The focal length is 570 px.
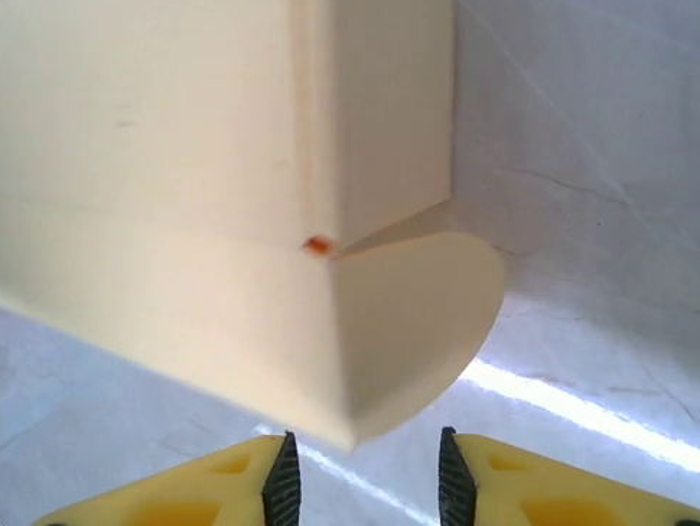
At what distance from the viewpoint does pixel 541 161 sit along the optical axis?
0.107 metres

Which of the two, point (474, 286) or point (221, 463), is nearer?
point (221, 463)

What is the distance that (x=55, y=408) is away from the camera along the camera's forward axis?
0.269 meters

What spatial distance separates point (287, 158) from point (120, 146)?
0.045 metres

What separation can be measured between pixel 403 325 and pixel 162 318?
0.054 meters

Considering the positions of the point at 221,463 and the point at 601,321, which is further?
the point at 601,321

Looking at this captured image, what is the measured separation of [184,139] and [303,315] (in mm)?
38

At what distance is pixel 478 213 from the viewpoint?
4.60 inches

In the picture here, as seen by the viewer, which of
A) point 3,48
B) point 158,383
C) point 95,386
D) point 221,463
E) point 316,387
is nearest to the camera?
point 221,463

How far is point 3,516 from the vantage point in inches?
14.21

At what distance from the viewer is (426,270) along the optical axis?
10.5 cm

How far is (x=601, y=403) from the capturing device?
0.113 meters

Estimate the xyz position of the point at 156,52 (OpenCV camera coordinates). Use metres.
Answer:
(-0.034, -0.037, 0.100)

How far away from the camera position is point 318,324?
0.314ft

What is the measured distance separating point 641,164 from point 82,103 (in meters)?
0.109

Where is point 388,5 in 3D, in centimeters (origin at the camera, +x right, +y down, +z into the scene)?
(0.6, -4.1, 9.0)

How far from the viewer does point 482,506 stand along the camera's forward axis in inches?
2.58

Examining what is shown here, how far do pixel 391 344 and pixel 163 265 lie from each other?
0.050 m

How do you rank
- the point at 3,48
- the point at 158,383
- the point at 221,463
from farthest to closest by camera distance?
1. the point at 158,383
2. the point at 3,48
3. the point at 221,463

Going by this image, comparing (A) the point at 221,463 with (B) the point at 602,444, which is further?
(B) the point at 602,444

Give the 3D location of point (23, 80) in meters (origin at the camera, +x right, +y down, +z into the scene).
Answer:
(-0.075, -0.042, 0.129)

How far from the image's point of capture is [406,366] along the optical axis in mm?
107
